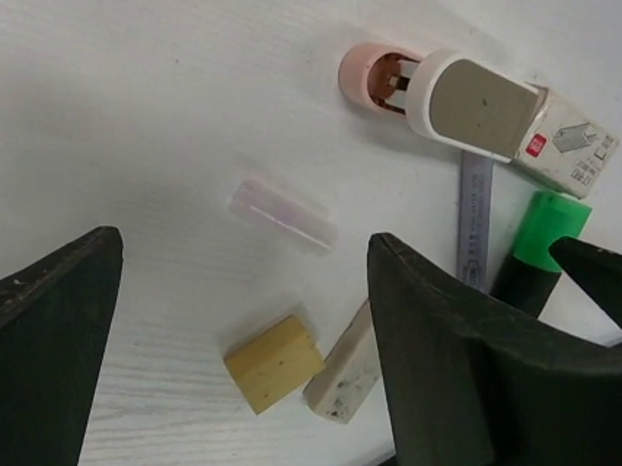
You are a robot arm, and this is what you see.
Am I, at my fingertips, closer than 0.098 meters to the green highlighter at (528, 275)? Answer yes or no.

No

